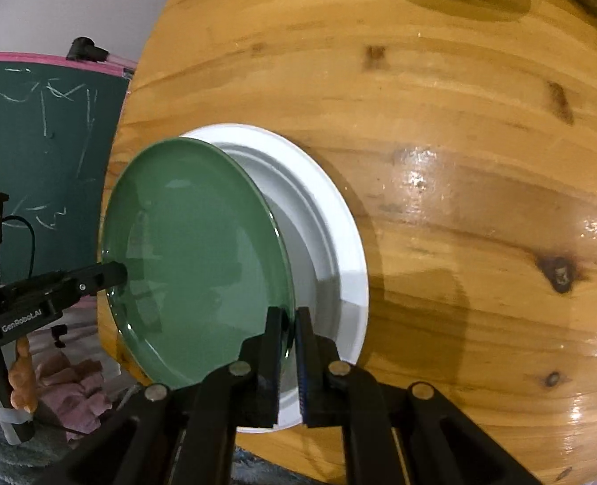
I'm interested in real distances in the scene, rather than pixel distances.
The distance separating the spot at pixel [390, 405] and the spot at pixel [473, 146] is roughly 140 mm.
In camera coordinates, the spot at pixel [156, 298] has a depth of 172 mm.
The z-distance from the camera to the spot at pixel [400, 119] is 142 mm.
The range offset of the spot at pixel [211, 171] beyond the spot at pixel [390, 405] is 74 mm.
The spot at pixel [275, 73] is farther from the camera than the spot at pixel [473, 146] by 47 mm.
